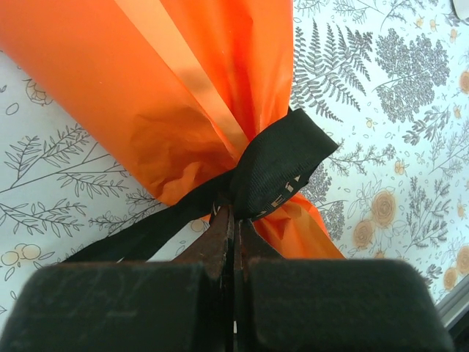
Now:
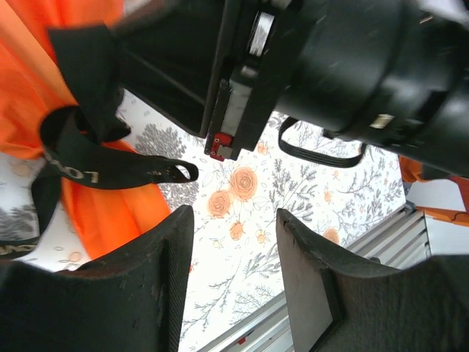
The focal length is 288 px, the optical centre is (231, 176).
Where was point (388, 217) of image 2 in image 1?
out of view
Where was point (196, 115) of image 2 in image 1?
moved
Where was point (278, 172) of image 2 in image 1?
[414, 192]
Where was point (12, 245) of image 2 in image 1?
hidden
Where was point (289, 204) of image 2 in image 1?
[425, 225]
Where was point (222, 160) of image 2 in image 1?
moved
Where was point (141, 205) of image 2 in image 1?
hidden
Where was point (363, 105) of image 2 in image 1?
moved
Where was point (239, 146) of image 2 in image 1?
moved
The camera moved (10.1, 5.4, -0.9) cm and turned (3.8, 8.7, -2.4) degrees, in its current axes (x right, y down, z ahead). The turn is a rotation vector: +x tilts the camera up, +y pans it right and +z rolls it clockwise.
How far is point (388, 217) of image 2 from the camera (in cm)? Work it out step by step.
In image 1: out of view, so can't triangulate
Depth by eye ≈ 52.6 cm
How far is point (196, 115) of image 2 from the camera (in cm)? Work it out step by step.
In image 1: it moved, so can't triangulate
Depth by eye ≈ 14.4 cm
